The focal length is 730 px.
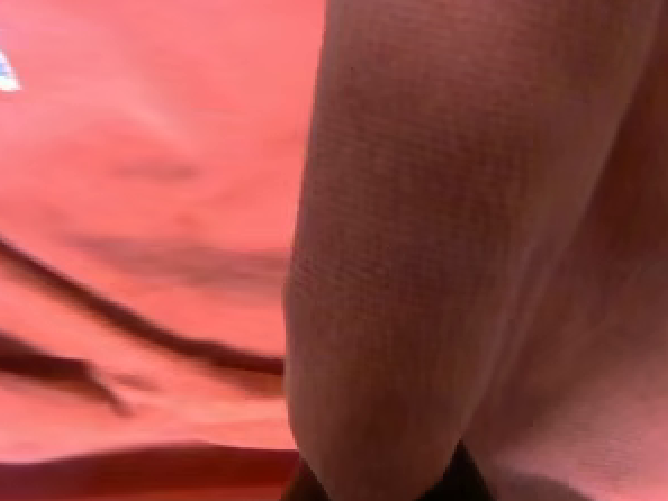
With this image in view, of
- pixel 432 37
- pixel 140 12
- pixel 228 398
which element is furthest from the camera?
pixel 228 398

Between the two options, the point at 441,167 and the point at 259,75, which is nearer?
the point at 441,167

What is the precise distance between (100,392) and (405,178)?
0.405 ft

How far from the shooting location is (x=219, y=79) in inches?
6.27

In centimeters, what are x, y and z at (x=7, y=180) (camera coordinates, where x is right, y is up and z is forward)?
(-7.6, 1.7, 17.6)

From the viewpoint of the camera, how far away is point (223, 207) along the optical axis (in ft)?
0.56

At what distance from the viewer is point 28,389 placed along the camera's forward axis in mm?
178

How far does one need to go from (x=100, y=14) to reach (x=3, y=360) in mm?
87

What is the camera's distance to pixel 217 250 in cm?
17.4

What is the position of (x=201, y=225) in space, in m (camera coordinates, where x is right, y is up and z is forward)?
(-0.031, 0.006, 0.173)

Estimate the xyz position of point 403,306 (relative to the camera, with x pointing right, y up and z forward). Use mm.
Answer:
(8, -6, 83)

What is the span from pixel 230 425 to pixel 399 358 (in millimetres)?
106

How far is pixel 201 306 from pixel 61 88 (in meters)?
0.06

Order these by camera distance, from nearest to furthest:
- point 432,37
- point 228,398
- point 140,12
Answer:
1. point 432,37
2. point 140,12
3. point 228,398

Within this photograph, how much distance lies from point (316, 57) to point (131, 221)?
0.06 meters

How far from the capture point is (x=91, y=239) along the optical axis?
177 millimetres

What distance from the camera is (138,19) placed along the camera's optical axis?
0.507ft

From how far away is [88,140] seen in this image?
168mm

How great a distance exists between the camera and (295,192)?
0.17 m

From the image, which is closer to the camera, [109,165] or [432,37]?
[432,37]

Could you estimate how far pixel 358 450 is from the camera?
0.08 m

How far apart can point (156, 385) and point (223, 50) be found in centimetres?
7.9

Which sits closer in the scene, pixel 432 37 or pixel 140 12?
pixel 432 37
